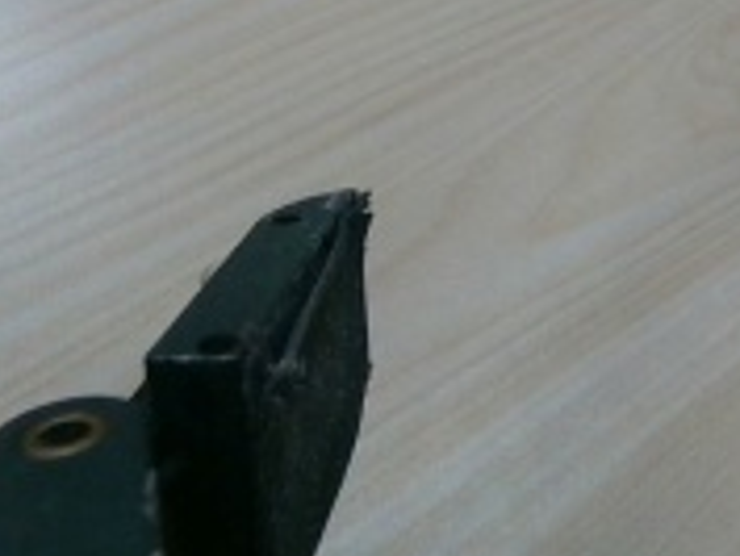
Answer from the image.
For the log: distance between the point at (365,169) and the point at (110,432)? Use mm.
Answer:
149 mm
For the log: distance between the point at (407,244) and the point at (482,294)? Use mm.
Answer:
21 mm
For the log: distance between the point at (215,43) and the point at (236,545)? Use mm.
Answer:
190 mm
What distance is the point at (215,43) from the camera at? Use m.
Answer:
0.243 m
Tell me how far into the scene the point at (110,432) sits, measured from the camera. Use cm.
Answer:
7.2 cm
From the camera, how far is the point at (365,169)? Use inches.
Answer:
8.5 in
